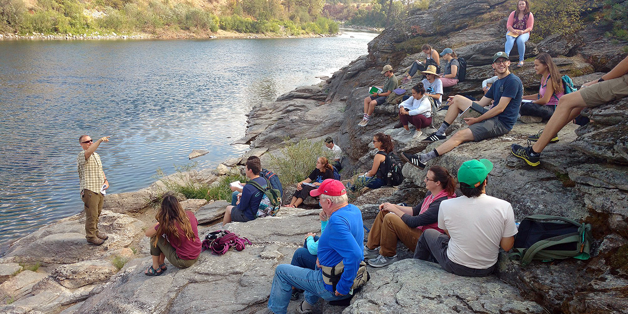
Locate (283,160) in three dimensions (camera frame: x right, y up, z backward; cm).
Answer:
(-98, -12, -1251)

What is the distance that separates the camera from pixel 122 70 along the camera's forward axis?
3400 centimetres

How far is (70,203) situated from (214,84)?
20961 mm

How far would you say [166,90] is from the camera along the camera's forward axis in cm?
2847

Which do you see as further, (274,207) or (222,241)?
(274,207)

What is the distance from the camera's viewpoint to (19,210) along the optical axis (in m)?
11.5

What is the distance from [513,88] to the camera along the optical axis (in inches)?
279

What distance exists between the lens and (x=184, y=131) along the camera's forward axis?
19.9 meters

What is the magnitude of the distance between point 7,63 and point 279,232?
36.3 m

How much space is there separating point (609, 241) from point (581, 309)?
3.05ft

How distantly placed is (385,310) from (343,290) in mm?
489

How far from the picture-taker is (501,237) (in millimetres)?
4156

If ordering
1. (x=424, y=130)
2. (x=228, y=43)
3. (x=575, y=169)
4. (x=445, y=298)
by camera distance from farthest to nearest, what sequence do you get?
1. (x=228, y=43)
2. (x=424, y=130)
3. (x=575, y=169)
4. (x=445, y=298)

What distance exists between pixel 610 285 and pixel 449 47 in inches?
562

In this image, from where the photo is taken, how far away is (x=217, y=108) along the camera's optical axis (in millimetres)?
25328

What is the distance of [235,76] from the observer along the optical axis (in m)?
35.9

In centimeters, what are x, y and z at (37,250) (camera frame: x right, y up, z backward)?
(-624, -211, -870)

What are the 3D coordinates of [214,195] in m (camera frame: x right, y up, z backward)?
(-3.11, -1.20, -12.04)

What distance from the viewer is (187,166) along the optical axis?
13.4 m

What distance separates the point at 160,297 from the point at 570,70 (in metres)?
11.9

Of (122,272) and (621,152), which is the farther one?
(122,272)

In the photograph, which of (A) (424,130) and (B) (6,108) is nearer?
(A) (424,130)

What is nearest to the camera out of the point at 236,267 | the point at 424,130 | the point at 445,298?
the point at 445,298
